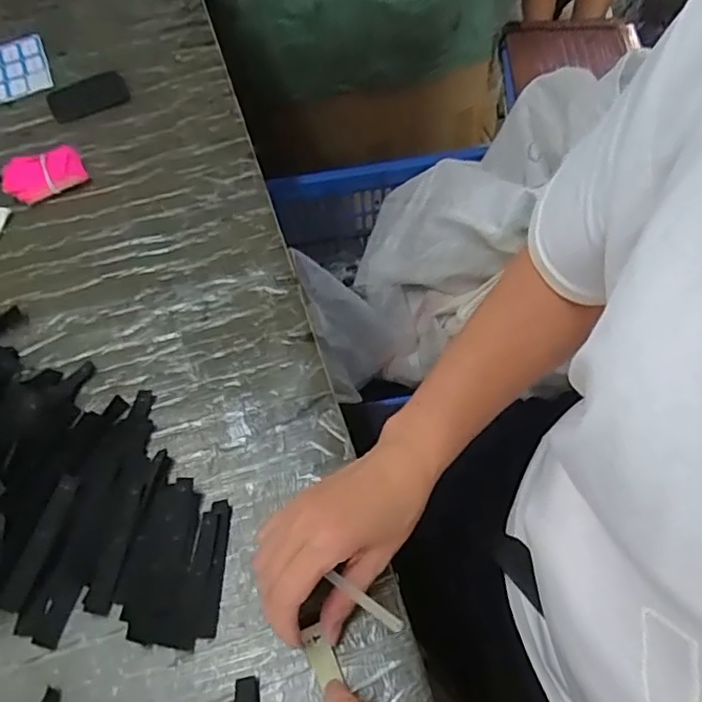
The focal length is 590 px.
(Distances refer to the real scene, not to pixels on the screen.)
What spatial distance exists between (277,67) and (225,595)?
4.663ft

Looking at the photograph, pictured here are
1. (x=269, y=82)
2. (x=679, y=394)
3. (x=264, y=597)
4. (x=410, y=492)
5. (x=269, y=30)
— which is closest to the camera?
(x=679, y=394)

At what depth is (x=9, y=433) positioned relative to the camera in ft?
1.441

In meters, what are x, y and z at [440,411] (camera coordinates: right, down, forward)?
(0.059, 0.041, 0.385)

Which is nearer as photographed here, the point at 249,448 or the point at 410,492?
the point at 410,492

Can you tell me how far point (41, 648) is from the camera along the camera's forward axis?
37.2 cm

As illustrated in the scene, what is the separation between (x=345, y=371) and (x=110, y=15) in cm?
56.8

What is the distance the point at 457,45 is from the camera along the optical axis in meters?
1.639

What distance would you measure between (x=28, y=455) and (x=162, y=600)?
14.8 cm

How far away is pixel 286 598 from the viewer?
0.321 meters

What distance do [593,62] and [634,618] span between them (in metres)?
1.111

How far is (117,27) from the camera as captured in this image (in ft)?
2.623

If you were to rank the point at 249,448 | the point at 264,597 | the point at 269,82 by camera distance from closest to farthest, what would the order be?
the point at 264,597
the point at 249,448
the point at 269,82

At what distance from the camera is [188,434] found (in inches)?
18.04

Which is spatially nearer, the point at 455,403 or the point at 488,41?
the point at 455,403

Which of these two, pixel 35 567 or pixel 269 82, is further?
pixel 269 82

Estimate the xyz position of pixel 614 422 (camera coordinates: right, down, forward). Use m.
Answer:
(0.107, 0.030, 0.236)

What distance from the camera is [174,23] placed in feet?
2.629

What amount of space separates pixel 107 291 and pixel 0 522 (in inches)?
8.96

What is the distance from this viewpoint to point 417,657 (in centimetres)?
34.8

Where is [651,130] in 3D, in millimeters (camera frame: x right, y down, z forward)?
(129, -94, 262)

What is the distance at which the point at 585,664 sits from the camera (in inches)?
11.64

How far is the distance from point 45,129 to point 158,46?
0.569ft
